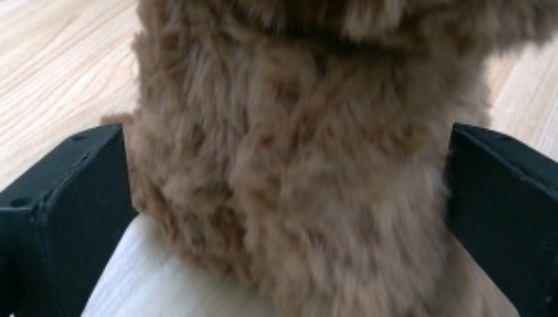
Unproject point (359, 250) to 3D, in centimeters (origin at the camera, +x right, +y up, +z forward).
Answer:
(1.9, -2.2, 10.0)

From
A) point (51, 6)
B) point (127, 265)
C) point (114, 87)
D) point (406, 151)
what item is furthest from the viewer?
point (51, 6)

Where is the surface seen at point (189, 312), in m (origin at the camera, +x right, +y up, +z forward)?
(-0.039, -0.067, 0.177)

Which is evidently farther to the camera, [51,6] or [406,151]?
[51,6]

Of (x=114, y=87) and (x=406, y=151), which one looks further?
(x=114, y=87)

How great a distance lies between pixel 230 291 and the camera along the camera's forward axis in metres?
0.18

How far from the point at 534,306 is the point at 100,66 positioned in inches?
10.19

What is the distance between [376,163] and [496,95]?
215mm

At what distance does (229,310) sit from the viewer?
17.8 cm

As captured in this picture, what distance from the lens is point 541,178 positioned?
7.6 centimetres

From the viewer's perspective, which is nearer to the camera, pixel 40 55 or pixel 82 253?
pixel 82 253

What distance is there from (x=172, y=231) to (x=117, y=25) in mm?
181

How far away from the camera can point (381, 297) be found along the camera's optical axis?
10.2 centimetres

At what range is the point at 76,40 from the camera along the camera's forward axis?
272mm

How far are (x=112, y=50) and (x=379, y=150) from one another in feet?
0.76

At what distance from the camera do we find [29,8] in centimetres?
28.9

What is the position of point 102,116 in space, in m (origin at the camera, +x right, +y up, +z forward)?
(-0.098, 0.024, 0.223)

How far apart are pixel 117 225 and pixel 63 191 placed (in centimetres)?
2.6

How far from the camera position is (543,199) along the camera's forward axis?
7.4cm

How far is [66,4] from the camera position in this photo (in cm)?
29.4

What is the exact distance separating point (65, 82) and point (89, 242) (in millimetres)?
203

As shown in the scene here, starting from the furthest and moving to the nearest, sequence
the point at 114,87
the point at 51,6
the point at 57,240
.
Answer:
the point at 51,6, the point at 114,87, the point at 57,240

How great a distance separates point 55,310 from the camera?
0.236 feet
